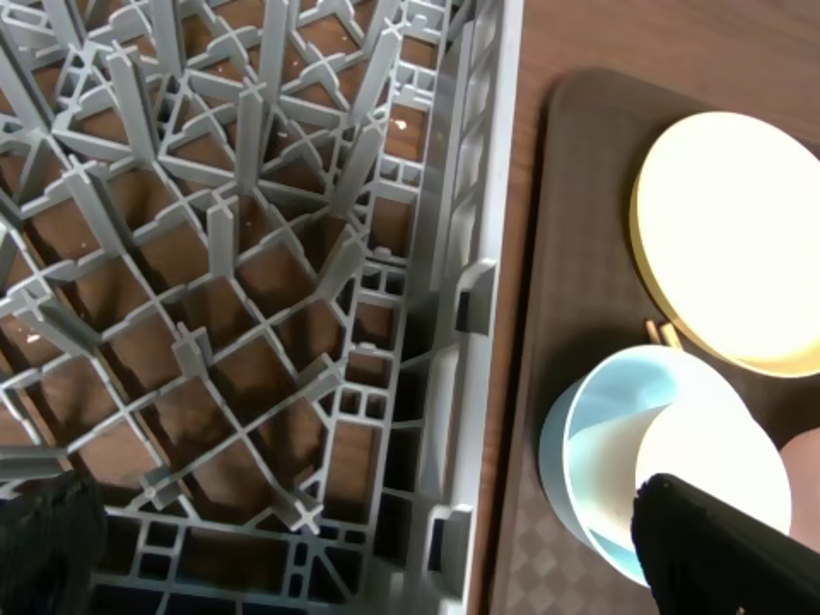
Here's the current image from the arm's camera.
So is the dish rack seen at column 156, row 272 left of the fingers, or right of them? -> left
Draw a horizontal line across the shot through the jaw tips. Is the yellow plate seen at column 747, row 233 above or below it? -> above
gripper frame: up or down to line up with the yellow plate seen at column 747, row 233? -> down
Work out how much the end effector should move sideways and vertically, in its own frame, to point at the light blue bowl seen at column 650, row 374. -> right 6.2 inches, down 3.7 inches
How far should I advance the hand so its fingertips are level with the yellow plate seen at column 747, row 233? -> about 11.7 inches
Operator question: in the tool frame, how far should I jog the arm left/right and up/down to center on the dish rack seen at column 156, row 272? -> left 4.2 inches, down 1.5 inches
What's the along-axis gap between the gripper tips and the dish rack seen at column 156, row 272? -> about 7.7 inches
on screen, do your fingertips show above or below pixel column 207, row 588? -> above
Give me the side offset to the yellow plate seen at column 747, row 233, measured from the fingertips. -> right 10.5 inches
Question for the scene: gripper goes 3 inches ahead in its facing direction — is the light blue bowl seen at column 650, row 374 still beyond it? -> yes
